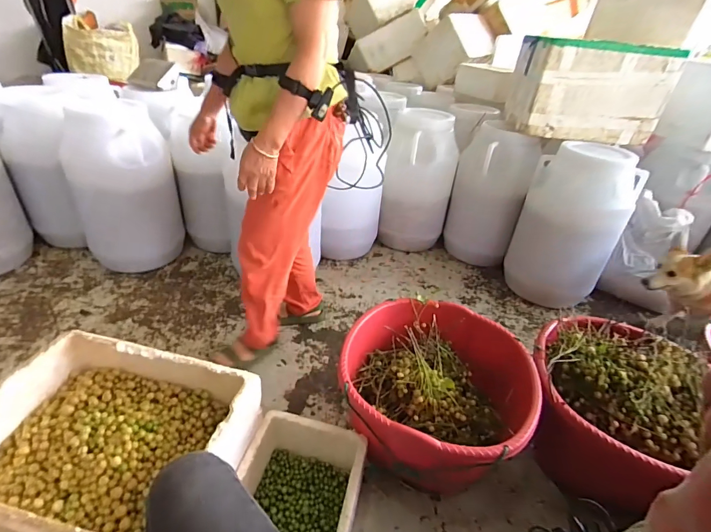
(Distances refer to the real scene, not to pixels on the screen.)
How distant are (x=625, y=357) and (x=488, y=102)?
165.6 centimetres

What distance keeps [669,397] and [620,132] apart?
1.044 metres

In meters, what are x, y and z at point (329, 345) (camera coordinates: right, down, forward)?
(-0.092, 0.289, 1.377)

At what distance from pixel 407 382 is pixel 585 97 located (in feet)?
3.973

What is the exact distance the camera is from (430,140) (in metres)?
1.636

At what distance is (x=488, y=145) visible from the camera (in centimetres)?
162.0

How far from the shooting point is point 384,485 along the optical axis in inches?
36.98

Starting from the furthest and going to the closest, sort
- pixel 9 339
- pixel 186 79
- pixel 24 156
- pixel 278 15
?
pixel 186 79
pixel 24 156
pixel 9 339
pixel 278 15

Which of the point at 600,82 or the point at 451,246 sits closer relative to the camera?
the point at 600,82

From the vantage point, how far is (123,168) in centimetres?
143.0

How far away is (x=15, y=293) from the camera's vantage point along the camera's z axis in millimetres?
1499

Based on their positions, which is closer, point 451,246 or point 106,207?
point 106,207

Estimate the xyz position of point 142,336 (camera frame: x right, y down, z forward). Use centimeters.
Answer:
(-75.5, 25.1, 134.7)

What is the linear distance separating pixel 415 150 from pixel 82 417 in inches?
57.50

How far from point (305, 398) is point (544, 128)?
132.8 cm

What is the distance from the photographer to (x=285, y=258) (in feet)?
3.512

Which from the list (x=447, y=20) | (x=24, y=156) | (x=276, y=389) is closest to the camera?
(x=276, y=389)

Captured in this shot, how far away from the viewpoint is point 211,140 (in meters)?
1.176

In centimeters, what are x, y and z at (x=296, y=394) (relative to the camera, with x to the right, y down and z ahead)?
(-18.4, 39.8, 117.4)

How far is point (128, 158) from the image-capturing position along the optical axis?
4.652 ft

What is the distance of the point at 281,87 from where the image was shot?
2.629 ft

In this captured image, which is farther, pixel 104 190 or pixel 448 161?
pixel 448 161

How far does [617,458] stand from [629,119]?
3.894 feet
